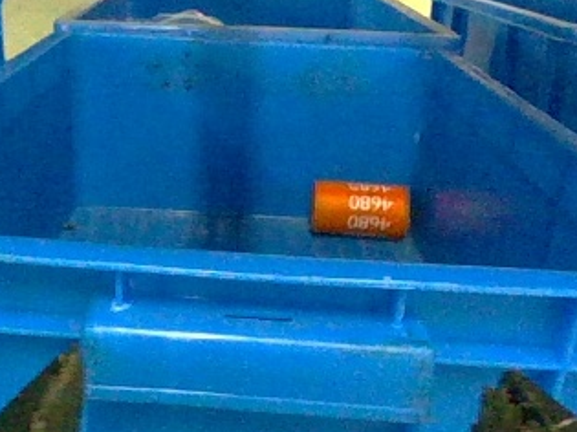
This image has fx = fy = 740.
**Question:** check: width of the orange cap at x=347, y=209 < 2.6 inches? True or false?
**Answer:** True

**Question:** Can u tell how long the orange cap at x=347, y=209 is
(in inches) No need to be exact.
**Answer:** 3 inches

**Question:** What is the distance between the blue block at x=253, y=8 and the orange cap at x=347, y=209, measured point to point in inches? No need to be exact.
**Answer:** 21 inches

